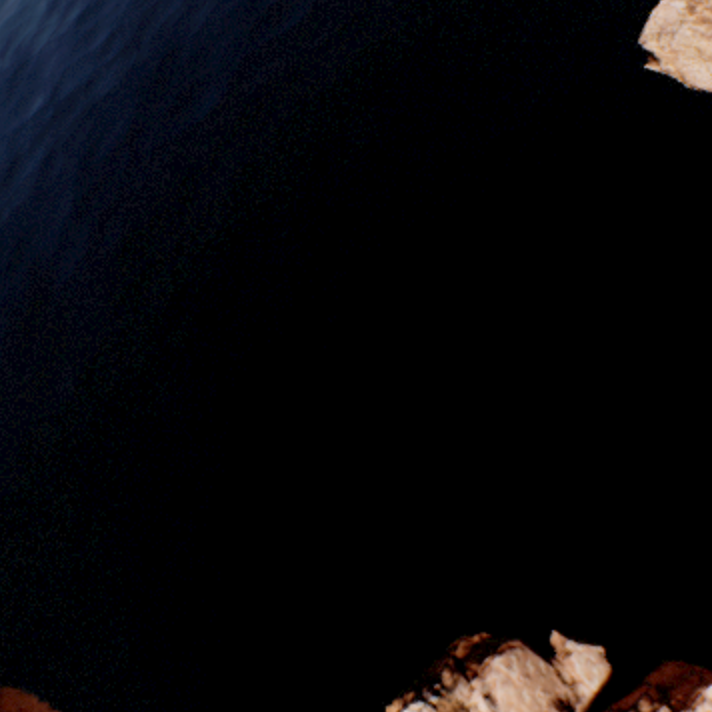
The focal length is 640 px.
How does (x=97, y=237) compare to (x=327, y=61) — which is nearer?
(x=327, y=61)

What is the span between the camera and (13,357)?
37.5 metres

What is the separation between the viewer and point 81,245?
128 ft

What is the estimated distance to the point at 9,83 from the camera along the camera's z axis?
5181 centimetres

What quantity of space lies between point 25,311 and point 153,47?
21.8 meters

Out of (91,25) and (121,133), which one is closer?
(121,133)

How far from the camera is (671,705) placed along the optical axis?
1868 cm

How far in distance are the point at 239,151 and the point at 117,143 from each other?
11.5 meters

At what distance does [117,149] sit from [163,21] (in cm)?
1181

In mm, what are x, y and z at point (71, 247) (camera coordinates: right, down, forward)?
(-18935, -7333, 39268)

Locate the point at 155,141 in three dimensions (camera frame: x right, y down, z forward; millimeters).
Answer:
(-13421, -14393, 39698)

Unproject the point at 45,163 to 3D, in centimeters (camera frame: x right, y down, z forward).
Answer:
(-2372, -1482, 4436)

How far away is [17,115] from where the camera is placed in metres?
49.1

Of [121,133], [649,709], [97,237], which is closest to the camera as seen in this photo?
[649,709]

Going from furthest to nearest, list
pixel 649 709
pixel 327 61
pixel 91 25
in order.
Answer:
pixel 91 25
pixel 327 61
pixel 649 709

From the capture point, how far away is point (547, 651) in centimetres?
2197

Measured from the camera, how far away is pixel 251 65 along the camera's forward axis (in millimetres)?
38442

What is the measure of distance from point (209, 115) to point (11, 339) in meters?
19.2

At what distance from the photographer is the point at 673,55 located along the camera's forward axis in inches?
1057

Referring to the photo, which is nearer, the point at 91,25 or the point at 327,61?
the point at 327,61

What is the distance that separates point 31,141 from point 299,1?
24.2m

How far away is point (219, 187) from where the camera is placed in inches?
1401

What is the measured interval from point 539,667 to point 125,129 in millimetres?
38839
